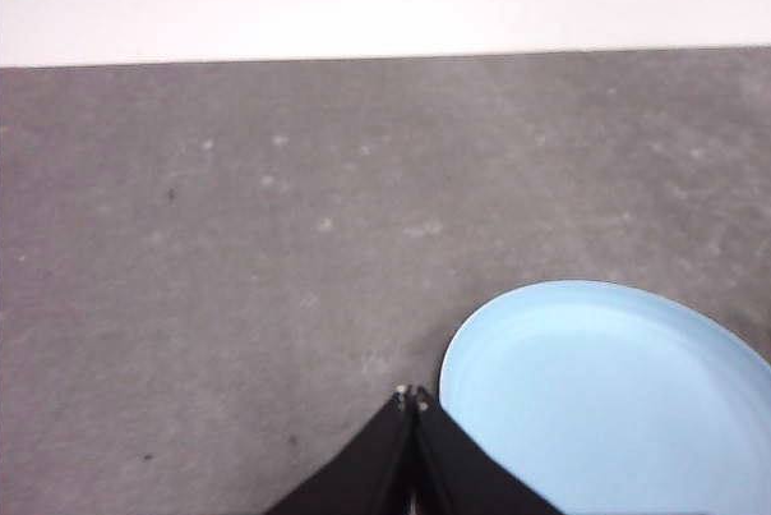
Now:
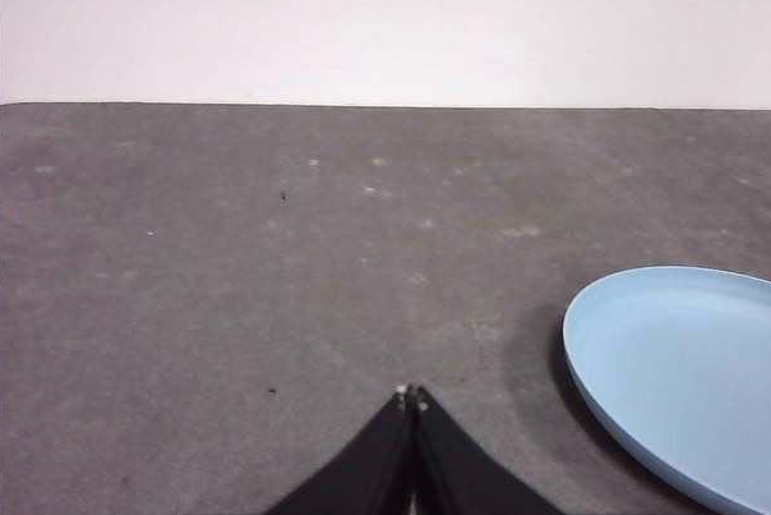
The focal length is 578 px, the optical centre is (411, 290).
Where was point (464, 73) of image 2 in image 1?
[376, 20]
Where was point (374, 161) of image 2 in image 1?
[275, 140]
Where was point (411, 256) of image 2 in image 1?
[306, 270]
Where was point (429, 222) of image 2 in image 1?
[328, 223]
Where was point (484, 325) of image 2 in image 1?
[373, 355]
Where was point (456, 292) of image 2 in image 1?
[348, 314]
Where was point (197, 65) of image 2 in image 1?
[75, 24]
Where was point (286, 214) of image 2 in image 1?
[174, 220]
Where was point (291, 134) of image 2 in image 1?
[186, 106]
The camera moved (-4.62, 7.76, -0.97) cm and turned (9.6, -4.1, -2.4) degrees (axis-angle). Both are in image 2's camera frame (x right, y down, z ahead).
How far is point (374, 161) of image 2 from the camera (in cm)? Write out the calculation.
Match in image 1: (275, 140)
Lens distortion: small
Without the rotation = (275, 140) rotated by (-9.6, 4.1, 2.4) degrees = (325, 237)
Parallax in y = 237 − 161 = 76 px
Pixels from centre = 237 − 290 = -53 px
Depth = (focal length × move down − pixels from centre × move ahead) / parallax = (578 × 7.76 − (-53) × (-0.97)) / 76 = (4485.28 − 51.41) / 76 = 4433.87 / 76 = 58.3 cm
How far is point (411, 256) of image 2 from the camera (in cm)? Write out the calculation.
Match in image 1: (306, 270)
Lens distortion: small
Without the rotation = (306, 270) rotated by (-9.6, 4.1, 2.4) degrees = (347, 363)
Parallax in y = 363 − 256 = 107 px
Pixels from centre = 363 − 290 = 73 px
Depth = (focal length × move down − pixels from centre × move ahead) / parallax = (578 × 7.76 − 73 × (-0.97)) / 107 = (4485.28 − (-70.81)) / 107 = 4556.09 / 107 = 42.6 cm
